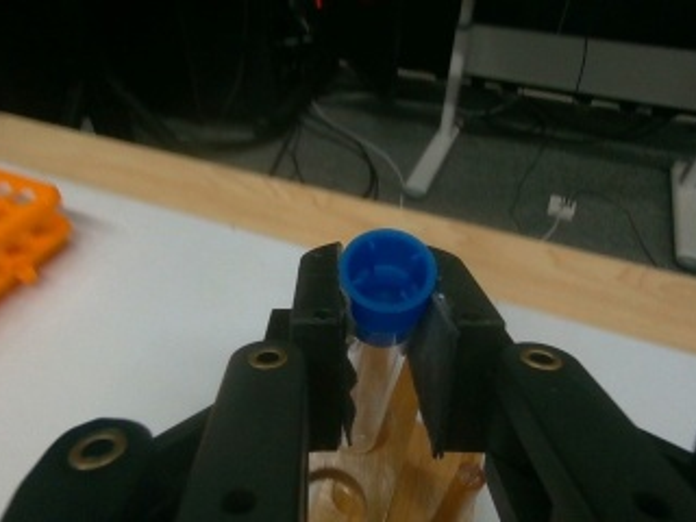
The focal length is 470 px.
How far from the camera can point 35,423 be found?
24.5cm

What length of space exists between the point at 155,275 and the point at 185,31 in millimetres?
1265

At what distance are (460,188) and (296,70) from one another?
2.431 feet

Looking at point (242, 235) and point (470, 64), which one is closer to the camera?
point (242, 235)

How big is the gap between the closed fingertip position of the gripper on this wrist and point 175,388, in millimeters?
193

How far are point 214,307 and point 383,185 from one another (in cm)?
123.7

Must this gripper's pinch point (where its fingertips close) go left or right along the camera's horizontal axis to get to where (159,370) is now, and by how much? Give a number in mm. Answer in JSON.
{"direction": "left", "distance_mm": 114}

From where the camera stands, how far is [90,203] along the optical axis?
15.09 inches

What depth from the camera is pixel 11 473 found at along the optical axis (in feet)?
0.742

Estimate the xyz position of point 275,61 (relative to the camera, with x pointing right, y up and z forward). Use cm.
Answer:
(-23.7, 64.5, 151.9)

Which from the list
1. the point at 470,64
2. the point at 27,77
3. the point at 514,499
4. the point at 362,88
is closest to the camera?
the point at 514,499

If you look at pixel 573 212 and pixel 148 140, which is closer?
pixel 573 212

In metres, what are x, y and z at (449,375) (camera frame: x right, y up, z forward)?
(0.017, -0.019, 0.078)

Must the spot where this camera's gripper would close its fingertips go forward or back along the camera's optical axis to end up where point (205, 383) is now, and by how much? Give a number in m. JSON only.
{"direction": "forward", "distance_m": 0.153}

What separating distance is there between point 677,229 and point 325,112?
4.037ft

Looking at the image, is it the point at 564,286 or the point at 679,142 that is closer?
the point at 564,286

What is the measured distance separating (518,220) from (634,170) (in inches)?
20.13

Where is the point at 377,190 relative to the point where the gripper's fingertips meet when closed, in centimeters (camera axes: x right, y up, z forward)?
(8.6, 22.8, 137.3)

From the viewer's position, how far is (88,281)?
32.1cm

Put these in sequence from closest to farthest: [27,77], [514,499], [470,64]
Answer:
[514,499]
[27,77]
[470,64]

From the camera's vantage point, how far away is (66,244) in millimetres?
347

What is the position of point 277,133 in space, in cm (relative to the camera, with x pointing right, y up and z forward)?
(-25.1, 45.0, 166.3)

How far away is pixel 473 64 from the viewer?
58.47 inches

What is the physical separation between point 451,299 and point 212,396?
21.1cm

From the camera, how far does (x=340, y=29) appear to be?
1.888 metres

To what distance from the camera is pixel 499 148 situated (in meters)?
1.652

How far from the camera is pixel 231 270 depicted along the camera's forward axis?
1.084ft
